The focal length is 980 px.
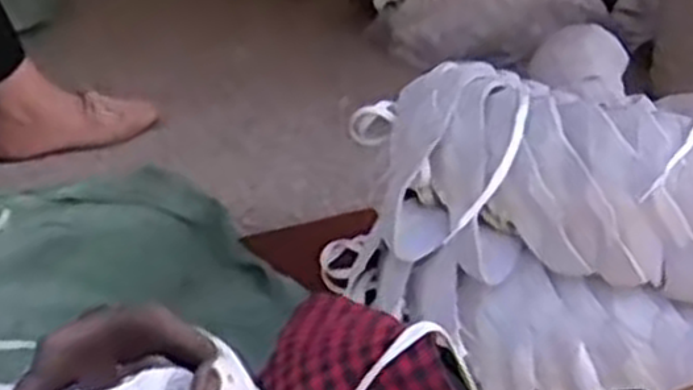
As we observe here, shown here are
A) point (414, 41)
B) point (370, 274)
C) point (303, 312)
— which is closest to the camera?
point (303, 312)

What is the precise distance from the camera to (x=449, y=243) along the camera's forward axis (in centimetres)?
82.9

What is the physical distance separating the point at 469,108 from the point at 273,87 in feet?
2.80

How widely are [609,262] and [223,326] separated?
43.1 cm

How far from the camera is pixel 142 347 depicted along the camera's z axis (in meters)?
0.47

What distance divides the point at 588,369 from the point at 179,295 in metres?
0.49

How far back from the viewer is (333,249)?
3.126 ft

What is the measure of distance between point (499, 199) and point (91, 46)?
115.8cm

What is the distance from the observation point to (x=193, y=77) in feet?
5.61

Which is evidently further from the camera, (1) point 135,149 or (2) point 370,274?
(1) point 135,149

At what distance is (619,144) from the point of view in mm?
824

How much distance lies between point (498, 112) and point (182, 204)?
0.56m

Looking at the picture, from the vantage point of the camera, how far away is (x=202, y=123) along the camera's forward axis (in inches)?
61.18

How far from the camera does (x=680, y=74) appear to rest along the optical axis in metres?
1.66

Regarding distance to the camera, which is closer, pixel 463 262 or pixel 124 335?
pixel 124 335

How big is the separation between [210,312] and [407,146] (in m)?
0.33

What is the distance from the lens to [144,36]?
185.7 cm

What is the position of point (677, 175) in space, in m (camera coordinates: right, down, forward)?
(0.283, -0.016, 0.810)

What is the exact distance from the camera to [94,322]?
0.47m

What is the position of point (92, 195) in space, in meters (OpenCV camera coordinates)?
(-0.314, 0.000, 1.320)

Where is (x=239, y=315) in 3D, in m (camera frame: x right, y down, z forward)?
(-0.108, 0.126, 1.066)

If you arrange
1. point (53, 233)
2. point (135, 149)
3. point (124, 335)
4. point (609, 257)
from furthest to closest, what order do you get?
point (135, 149) > point (53, 233) > point (609, 257) > point (124, 335)

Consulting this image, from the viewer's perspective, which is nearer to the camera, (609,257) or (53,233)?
(609,257)
